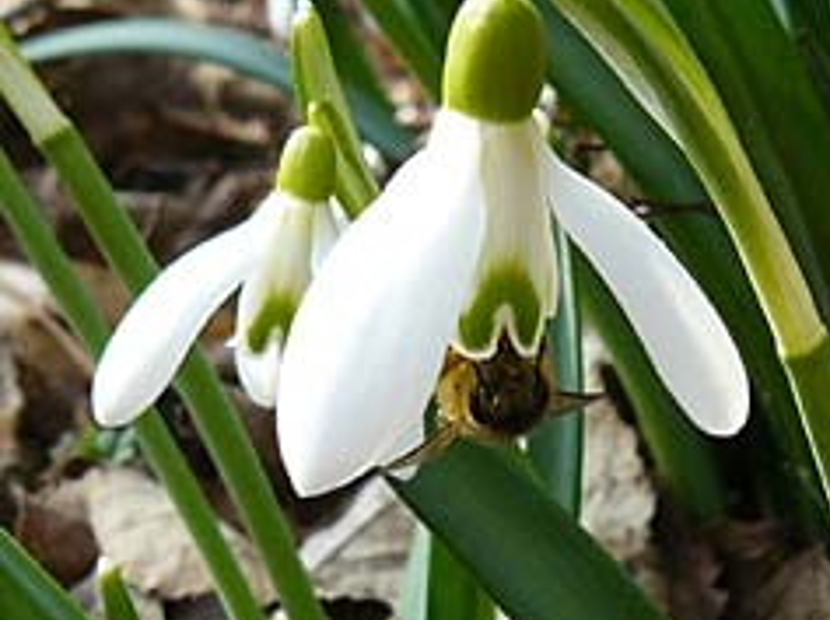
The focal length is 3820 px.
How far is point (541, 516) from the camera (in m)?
0.299
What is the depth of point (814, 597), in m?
0.387
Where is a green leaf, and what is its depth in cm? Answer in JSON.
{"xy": [747, 78], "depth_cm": 35.0}
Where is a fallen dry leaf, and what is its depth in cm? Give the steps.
Pixel: (155, 537)
Edge pixels: (78, 485), (271, 600)
Size in pixels = sqrt((271 - 78)**2 + (600 - 485)**2) = 225 px
Physical size ~ 2.5 cm
Depth = focal length * physical size / size in pixels = 3820 * 2.5 / 225 = 42.4 cm
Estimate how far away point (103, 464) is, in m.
0.438
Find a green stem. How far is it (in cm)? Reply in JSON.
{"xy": [733, 201], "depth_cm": 26.8}
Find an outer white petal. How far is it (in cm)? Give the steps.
Pixel: (379, 324)
Edge pixels: (302, 492), (464, 141)
Size in pixels = sqrt((464 - 302)**2 + (492 - 141)**2) = 387 px
Physical size ~ 2.6 cm
Depth = focal length * physical size / size in pixels = 3820 * 2.6 / 387 = 25.7 cm
